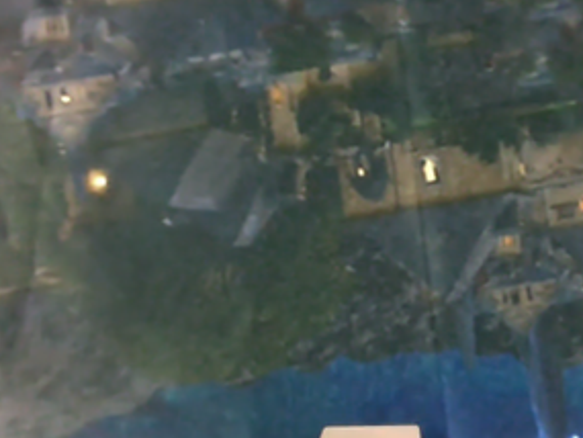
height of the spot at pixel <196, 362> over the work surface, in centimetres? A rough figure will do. around 0 centimeters
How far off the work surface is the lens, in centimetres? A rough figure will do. around 29 centimeters
